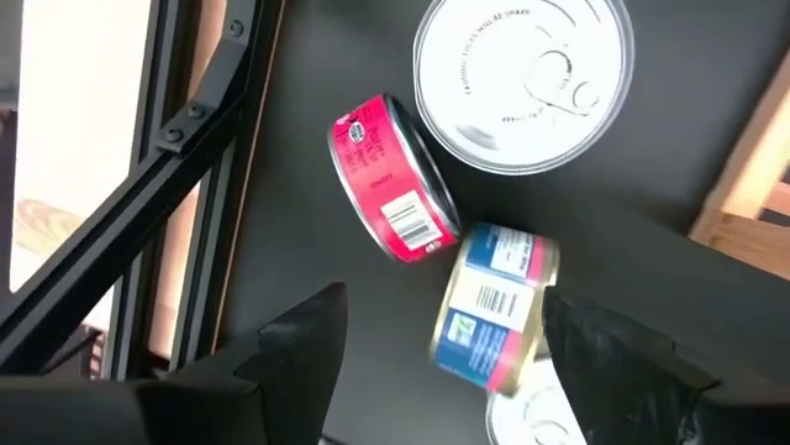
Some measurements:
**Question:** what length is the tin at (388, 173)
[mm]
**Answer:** It's 77mm long.

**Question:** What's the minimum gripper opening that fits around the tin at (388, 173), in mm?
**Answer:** Roughly 44mm.

